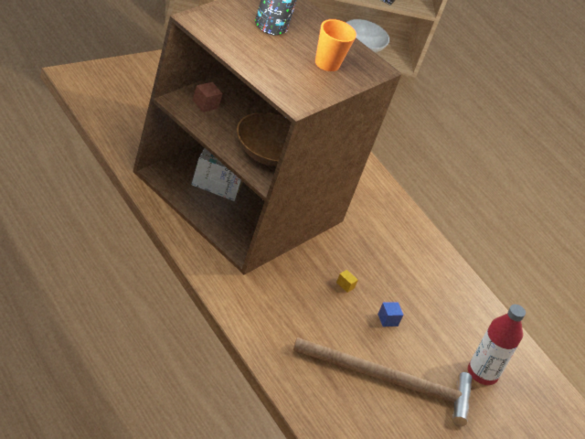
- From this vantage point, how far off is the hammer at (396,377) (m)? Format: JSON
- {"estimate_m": 2.32}
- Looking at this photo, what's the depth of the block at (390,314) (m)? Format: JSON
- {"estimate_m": 2.42}
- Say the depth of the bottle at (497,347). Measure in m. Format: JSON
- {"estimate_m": 2.33}
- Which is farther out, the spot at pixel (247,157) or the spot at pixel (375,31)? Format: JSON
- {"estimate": "spot at pixel (375,31)"}
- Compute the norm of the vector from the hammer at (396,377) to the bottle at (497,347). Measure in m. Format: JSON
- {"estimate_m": 0.19}
